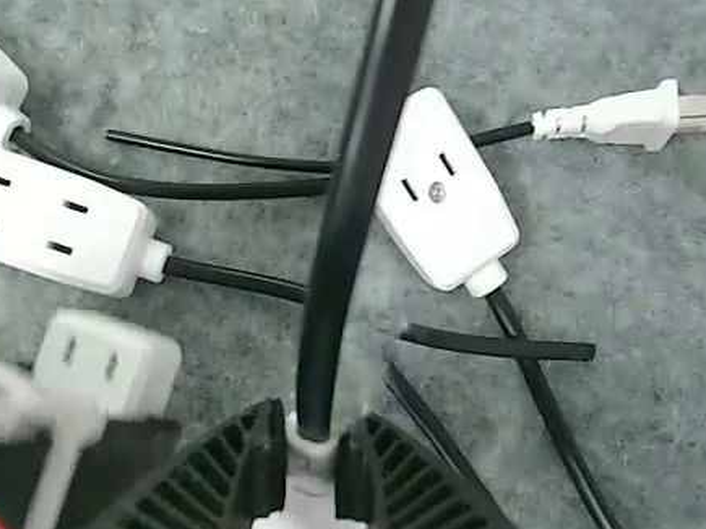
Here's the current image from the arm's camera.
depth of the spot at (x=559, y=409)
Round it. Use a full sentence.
The spot at (x=559, y=409) is at a depth of 8 in.
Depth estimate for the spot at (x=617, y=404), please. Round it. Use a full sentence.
In this image, the depth of the spot at (x=617, y=404) is roughly 8 in.
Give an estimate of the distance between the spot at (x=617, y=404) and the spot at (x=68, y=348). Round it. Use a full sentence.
Going straight from the spot at (x=617, y=404) to the spot at (x=68, y=348) covers 6 in.
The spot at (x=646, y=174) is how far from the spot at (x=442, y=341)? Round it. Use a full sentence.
The actual distance between the spot at (x=442, y=341) and the spot at (x=646, y=174) is close to 3 in.
